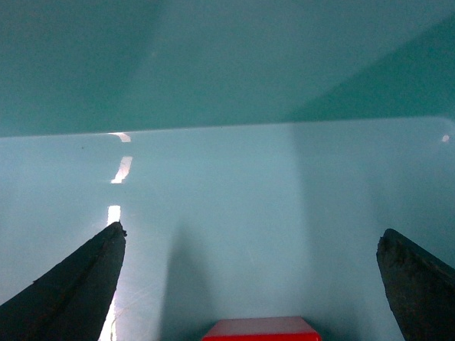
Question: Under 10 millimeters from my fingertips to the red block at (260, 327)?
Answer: no

